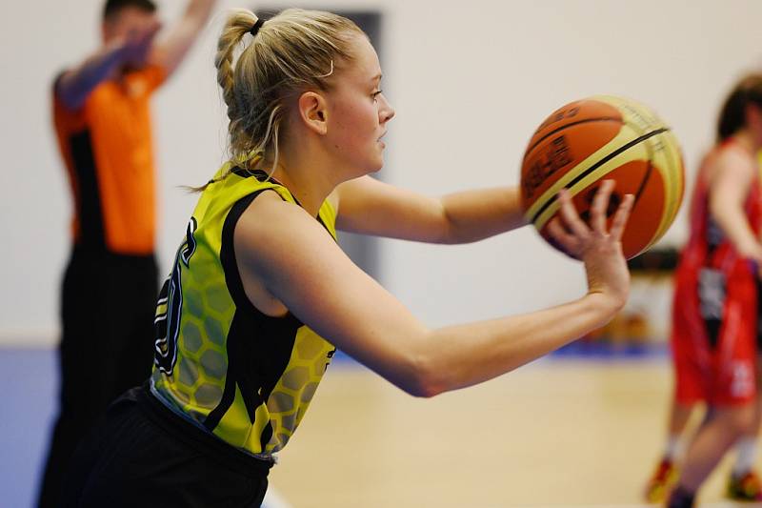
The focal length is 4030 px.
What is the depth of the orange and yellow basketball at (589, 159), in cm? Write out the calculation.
Edges: (519, 178), (685, 178)
Actual span ≈ 22.3 cm
Apparent span = 685 − 519 = 166 px
Depth = focal length × actual span ÷ apparent span = 4030 × 22.3 ÷ 166 = 541.4 cm
